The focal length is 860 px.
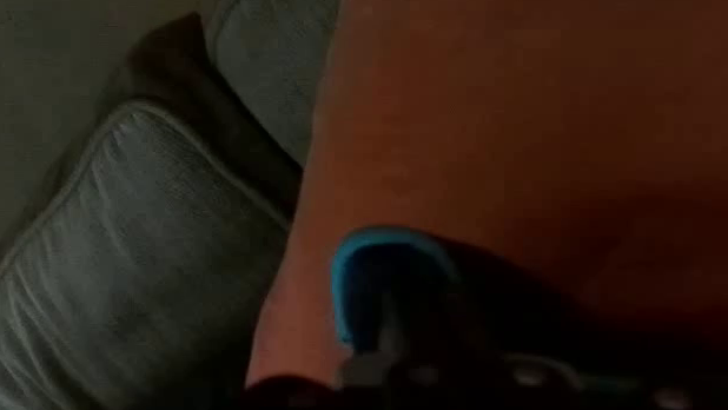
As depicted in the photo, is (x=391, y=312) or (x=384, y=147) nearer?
(x=391, y=312)

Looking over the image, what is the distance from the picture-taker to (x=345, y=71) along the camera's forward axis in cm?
28.7

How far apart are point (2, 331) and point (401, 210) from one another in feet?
1.66

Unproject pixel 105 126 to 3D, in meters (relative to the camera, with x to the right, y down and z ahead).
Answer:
(-0.160, -0.049, 0.522)

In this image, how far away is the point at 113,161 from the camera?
51.9cm

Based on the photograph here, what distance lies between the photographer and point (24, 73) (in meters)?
1.15

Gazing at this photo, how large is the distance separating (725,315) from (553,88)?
0.07 meters

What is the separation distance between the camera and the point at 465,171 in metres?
0.24

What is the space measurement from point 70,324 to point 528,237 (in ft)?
1.50

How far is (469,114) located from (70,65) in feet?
3.17

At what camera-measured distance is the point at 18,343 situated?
648mm

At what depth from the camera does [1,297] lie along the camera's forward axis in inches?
25.59

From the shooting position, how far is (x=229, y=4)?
0.48 metres

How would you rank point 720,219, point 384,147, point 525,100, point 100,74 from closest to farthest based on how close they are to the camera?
point 720,219 < point 525,100 < point 384,147 < point 100,74

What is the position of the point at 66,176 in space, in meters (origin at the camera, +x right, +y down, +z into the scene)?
(-0.204, -0.020, 0.575)

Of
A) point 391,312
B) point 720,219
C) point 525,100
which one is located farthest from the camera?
point 525,100

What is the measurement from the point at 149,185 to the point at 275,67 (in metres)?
0.11

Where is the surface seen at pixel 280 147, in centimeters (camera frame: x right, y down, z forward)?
(-4.9, -3.3, 50.1)

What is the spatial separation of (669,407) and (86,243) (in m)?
0.49

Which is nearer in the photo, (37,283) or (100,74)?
(37,283)

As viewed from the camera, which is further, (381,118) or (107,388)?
(107,388)

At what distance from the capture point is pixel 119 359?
59.3cm

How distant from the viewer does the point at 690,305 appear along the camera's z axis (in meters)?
0.21
